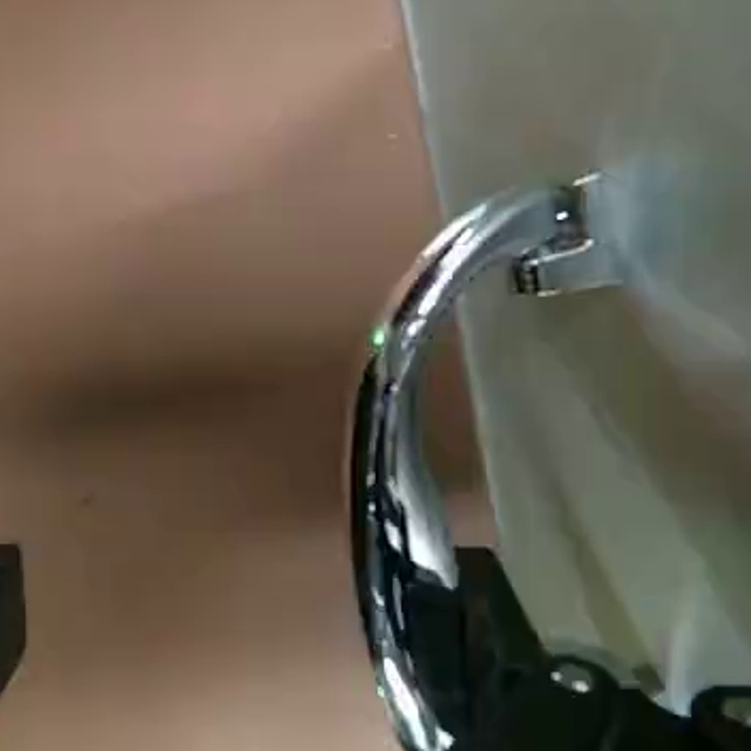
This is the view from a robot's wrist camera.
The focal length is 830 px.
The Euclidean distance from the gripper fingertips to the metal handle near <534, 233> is four inches.
